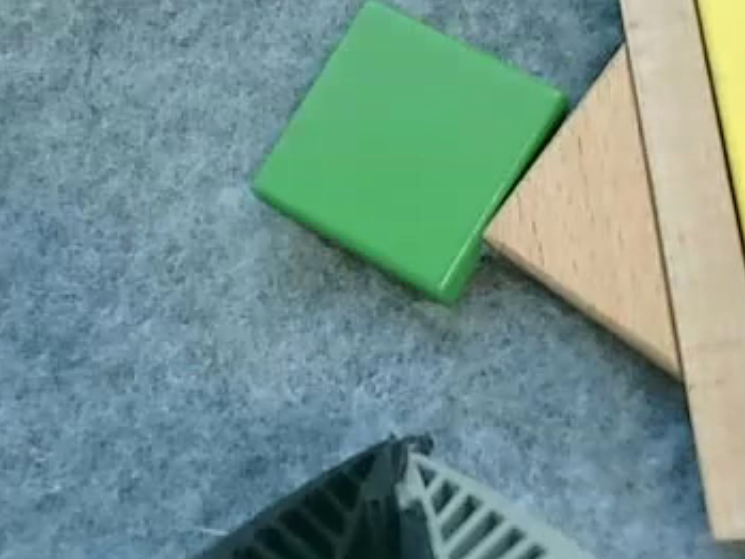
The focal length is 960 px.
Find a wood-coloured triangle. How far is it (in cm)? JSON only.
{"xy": [590, 222], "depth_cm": 13.8}
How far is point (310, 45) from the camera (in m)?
0.165
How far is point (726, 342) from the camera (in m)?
0.129
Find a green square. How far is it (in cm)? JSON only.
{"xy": [408, 146], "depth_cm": 14.5}
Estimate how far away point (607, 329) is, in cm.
14.4
